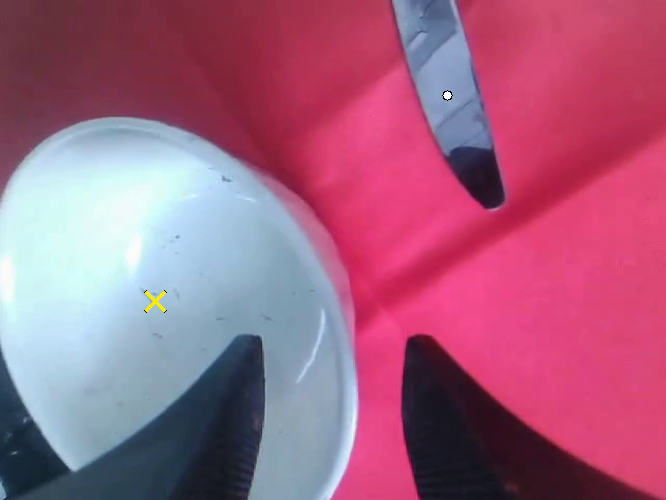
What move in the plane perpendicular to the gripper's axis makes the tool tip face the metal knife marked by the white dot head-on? right: 34 millimetres, up: 57 millimetres
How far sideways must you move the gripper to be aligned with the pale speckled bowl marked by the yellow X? left: 66 millimetres
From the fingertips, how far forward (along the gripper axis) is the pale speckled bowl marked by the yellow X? 74 millimetres
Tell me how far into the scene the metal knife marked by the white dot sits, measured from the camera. 145 millimetres
